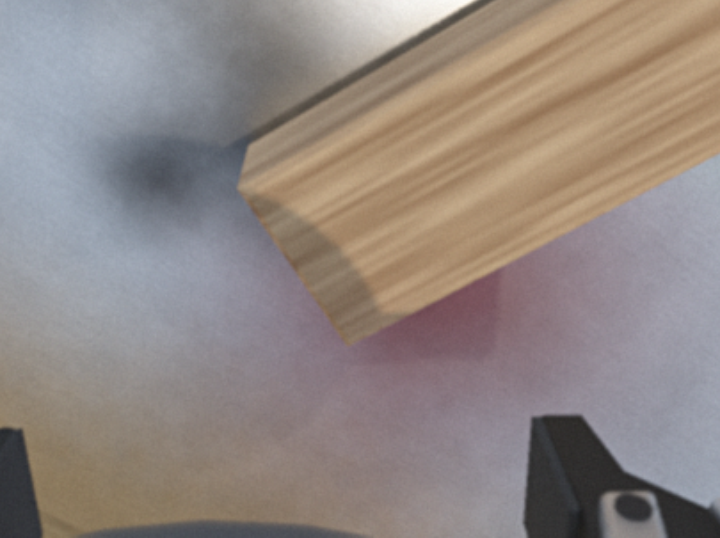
Q: Exercise: find the lateral displacement from the fingertips to the block at pixel (560, 103).
A: Right: 4.7cm
Q: Robot, how far up or down in your own frame do you need to shift to line up with the block at pixel (560, 103)?
A: Up: 5.3cm
Q: What depth would a depth sensor at the camera report for the block at pixel (560, 103)?
A: 13.2cm
Q: Move the end effector until it points at pixel (648, 151) — how far in each direction, sideways and vertical?
A: Right: 6.3cm, up: 4.4cm
Q: From the tips of the fingers, how far is it to pixel (317, 118)?
A: 6.6cm
Q: If the end effector travels 2cm straight along where it's pointed, does it stop short of pixel (648, 151)? Reply YES or NO.
A: YES
